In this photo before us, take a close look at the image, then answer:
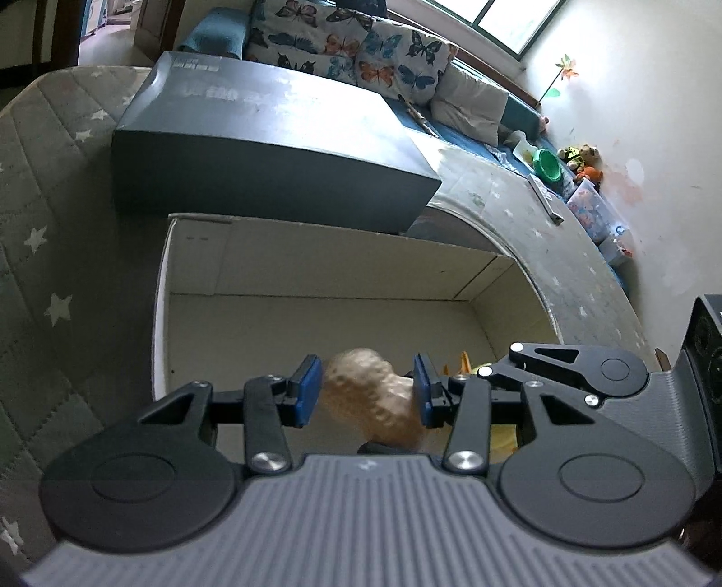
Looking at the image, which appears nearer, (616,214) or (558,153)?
(616,214)

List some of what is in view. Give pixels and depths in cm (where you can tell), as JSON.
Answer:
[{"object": "white cardboard box", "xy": [163, 294]}, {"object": "wall", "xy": [662, 151]}, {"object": "dark grey flat box", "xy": [271, 149], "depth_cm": 22.1}, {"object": "tan peanut-shaped toy", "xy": [375, 402], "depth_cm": 14.6}, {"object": "quilted star-pattern mat", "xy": [45, 226]}, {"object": "yellow duck", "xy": [499, 440]}]

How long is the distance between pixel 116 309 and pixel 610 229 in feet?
8.104

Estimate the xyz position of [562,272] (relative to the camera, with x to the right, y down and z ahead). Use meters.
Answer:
(0.335, -0.020, 0.510)

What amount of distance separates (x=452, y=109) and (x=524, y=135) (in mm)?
771

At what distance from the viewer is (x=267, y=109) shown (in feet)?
0.818

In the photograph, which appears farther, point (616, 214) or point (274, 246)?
point (616, 214)

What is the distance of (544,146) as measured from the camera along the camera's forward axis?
7.600 ft

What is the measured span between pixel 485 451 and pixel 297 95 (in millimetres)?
332

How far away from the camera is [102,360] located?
147mm

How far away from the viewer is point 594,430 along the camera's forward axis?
0.063 meters

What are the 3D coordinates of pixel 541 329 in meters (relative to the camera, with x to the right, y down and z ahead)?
(0.149, 0.039, 0.260)

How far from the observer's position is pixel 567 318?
42.2 cm

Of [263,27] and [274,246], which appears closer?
[274,246]

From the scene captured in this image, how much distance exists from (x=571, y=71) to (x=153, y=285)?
329.5cm

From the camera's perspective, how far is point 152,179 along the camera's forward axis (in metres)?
0.198

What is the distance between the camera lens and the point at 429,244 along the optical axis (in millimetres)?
236

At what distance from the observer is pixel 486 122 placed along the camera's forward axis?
6.438ft
